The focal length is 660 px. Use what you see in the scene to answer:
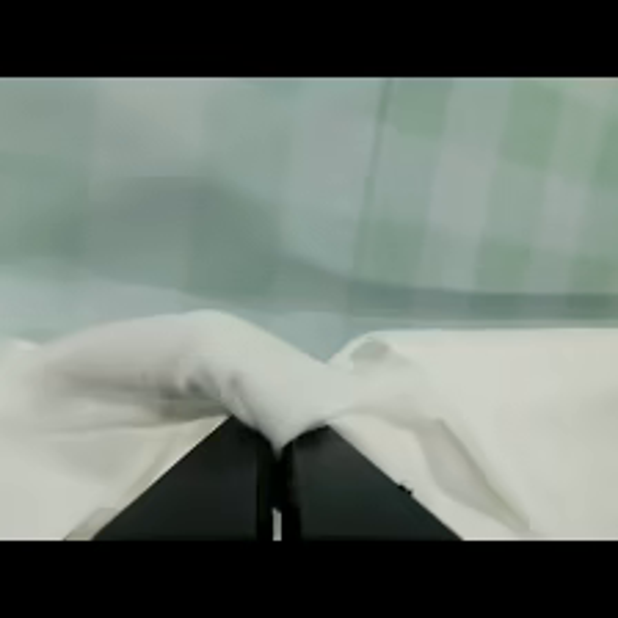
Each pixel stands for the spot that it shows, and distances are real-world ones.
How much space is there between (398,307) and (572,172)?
0.137 metres

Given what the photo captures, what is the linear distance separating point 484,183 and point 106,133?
0.189 metres

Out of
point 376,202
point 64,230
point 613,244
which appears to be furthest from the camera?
point 613,244

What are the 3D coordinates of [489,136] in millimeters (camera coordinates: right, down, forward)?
(99, -90, 325)

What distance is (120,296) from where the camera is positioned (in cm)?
24.1

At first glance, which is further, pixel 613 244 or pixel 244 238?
pixel 613 244

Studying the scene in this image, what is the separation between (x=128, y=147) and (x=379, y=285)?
129 millimetres

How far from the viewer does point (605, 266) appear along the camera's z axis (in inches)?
15.50

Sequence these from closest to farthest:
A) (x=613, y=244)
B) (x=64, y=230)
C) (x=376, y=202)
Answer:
(x=64, y=230)
(x=376, y=202)
(x=613, y=244)

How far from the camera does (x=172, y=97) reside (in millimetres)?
238

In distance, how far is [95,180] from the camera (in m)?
0.229

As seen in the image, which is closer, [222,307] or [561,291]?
[222,307]

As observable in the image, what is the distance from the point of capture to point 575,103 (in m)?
0.354

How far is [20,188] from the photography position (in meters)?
0.217

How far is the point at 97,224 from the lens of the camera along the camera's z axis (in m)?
0.232

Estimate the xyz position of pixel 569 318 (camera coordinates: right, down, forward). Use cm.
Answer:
(16.3, -0.1, 38.4)

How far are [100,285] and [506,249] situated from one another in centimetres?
21.2

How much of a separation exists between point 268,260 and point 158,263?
47 millimetres

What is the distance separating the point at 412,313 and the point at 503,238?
69mm

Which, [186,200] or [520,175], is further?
[520,175]

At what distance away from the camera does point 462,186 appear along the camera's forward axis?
0.321 meters

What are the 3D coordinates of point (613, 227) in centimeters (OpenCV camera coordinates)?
(19.2, -5.4, 39.1)

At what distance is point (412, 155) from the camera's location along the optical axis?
302 mm
